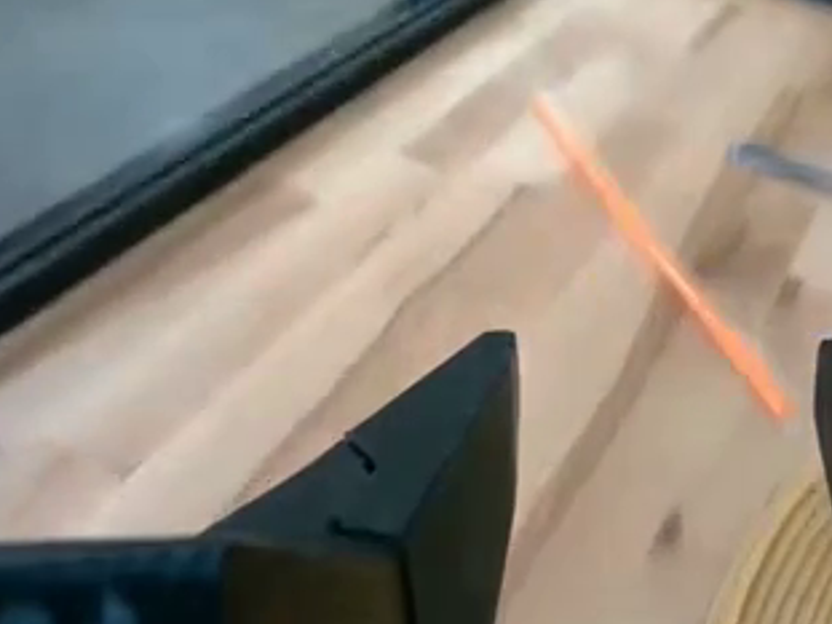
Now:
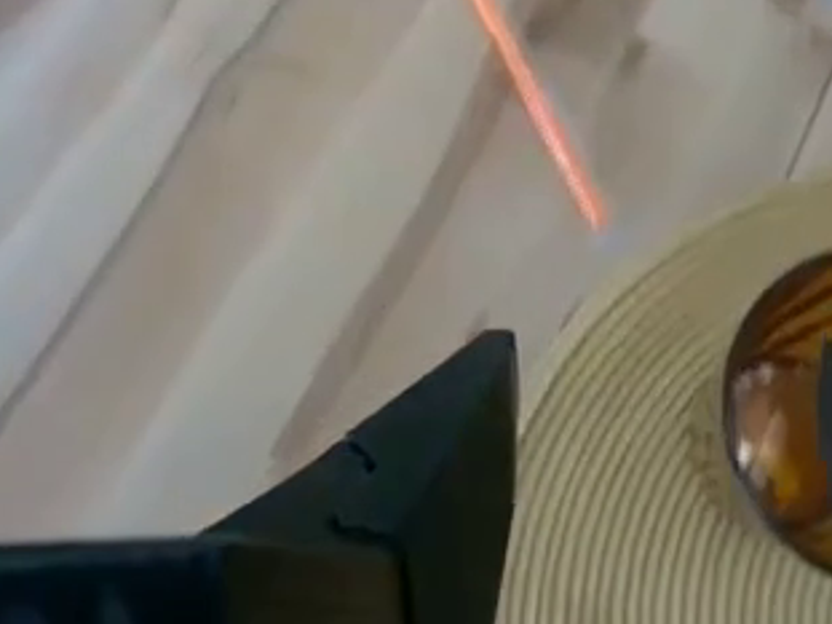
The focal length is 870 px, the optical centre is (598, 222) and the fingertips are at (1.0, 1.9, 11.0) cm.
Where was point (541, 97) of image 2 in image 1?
[715, 316]
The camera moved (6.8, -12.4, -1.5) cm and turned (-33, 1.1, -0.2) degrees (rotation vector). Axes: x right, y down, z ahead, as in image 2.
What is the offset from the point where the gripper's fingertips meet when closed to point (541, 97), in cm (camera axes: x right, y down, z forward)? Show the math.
Match in image 1: (715, 316)
Lens distortion: small
Corrected for the turn = (715, 316) rotated by (33, -1.1, 0.2) degrees = (710, -217)
Disparity in y = -217 − 97 = -314 px
Pixels from centre = -217 − 222 = -439 px
Depth = (focal length × move down − pixels from centre × move ahead) ÷ disparity = (870 × (-12.4) − (-439) × (-1.5)) ÷ (-314) = (-10788 − 658.5) ÷ (-314) = -11446.5 ÷ (-314) = 36.5 cm
Right of the camera = (x − centre x) × depth ÷ focal length = (541 − 598) × 36.5 ÷ 870 = -2.4 cm
Down from the camera = (y − centre y) × depth ÷ focal length = (97 − 222) × 36.5 ÷ 870 = -5.2 cm
From the fingertips = (right, down, depth) − fingertips = (-2.4, -5.2, 36.5) − (1.0, 1.9, 11.0) = (-3.4, -7.1, 25.5) cm
Between the fingers? no
